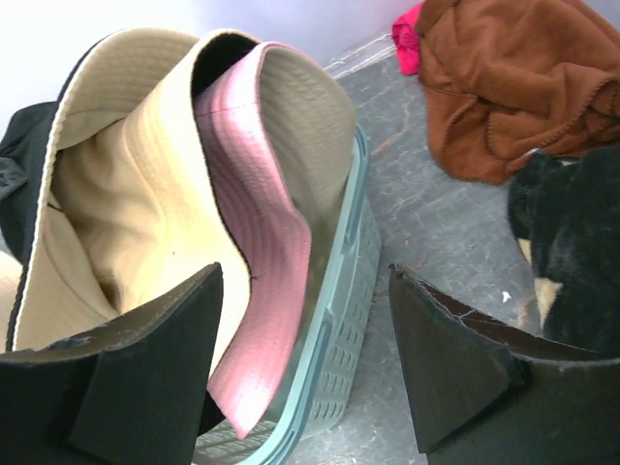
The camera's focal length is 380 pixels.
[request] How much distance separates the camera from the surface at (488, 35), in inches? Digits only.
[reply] 15.7
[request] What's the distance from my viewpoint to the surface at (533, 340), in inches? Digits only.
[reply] 3.1
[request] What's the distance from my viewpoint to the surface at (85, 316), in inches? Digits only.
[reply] 8.3
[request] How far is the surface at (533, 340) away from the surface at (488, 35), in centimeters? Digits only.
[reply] 42.1
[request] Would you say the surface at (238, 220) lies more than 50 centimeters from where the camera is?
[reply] Nope.
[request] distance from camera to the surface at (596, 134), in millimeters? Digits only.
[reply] 366
